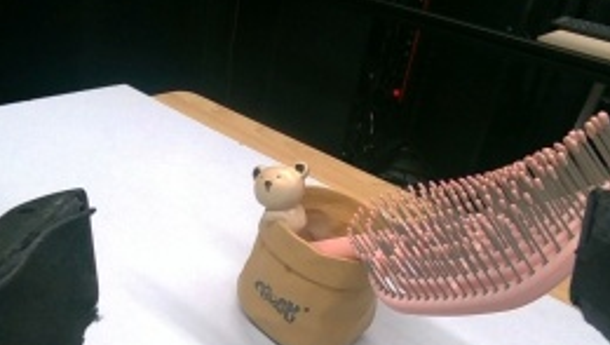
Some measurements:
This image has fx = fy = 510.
Say which is more distant from the camera: the point at <261, 85> or the point at <517, 325>. Answer in a sentence.
Answer:
Between the point at <261, 85> and the point at <517, 325>, the more distant from the lens is the point at <261, 85>.
Estimate how far from the lens the point at <73, 76> is. Answer in a sentence.
Answer:
The point at <73, 76> lies at roughly 4.3 feet from the camera.
How far back from the lens is the point at <446, 289>? Answer in a sentence.
Answer:
The range from the camera to the point at <446, 289> is 0.6 feet.
Estimate how far from the lens the point at <315, 113> is. Answer in a sentence.
Answer:
Measured from the camera, the point at <315, 113> is 5.5 feet away.
How far are the point at <435, 71> and the point at <73, 76> from each other? Answer in a sentence.
Answer:
The real-world distance between the point at <435, 71> and the point at <73, 76> is approximately 4.0 feet.
I'd like to know which is nearer the camera: the point at <564, 1> or the point at <435, 71>. Answer in a sentence.
Answer:
Weighing the point at <564, 1> against the point at <435, 71> for camera distance, the nearer is the point at <564, 1>.
